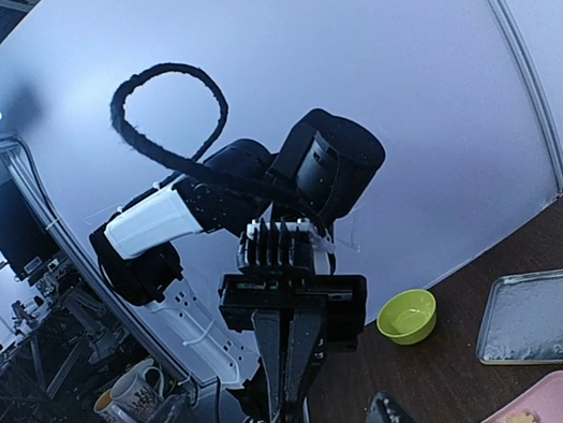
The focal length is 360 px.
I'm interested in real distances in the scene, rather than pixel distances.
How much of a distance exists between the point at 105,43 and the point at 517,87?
827 mm

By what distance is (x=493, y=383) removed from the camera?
1.388 ft

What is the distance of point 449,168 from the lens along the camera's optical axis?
0.678 metres

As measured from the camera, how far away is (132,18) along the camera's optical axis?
1.857ft

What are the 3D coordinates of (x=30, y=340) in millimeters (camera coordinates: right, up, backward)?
(-2511, -1290, -2887)

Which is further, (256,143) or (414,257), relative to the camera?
(414,257)

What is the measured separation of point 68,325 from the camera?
3.523m

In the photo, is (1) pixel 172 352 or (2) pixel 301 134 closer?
(2) pixel 301 134

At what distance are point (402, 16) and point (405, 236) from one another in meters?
0.433

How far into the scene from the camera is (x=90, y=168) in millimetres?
652

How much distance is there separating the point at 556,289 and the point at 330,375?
437mm

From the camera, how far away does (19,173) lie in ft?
2.084

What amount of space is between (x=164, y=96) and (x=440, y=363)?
0.658 m

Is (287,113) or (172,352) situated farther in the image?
(172,352)

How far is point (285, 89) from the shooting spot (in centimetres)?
62.1

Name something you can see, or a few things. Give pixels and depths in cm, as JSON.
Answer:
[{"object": "green bowl", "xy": [406, 317], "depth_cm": 63.7}]

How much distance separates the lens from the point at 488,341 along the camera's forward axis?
488mm

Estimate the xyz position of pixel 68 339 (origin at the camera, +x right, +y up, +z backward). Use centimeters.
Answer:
(-235.7, -141.4, -338.0)
